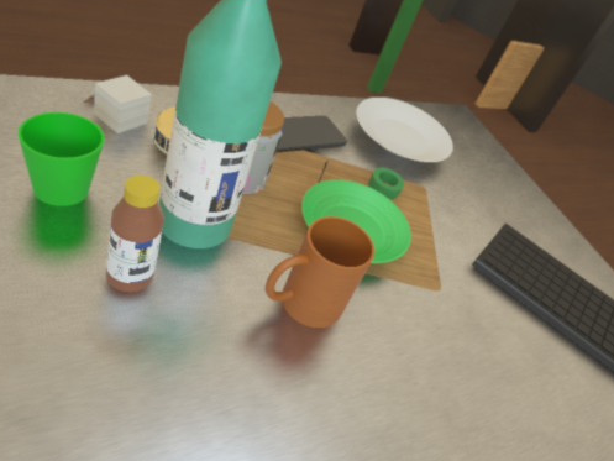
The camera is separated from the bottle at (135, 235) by twenty-one inches.
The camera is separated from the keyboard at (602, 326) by twenty-nine inches.
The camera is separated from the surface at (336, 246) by twenty-five inches.
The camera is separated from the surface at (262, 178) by twenty-eight inches.
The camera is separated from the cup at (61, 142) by twenty-five inches.
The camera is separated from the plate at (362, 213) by thirty inches.
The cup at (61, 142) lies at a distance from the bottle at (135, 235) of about eight inches.
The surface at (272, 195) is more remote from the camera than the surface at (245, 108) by nine inches.
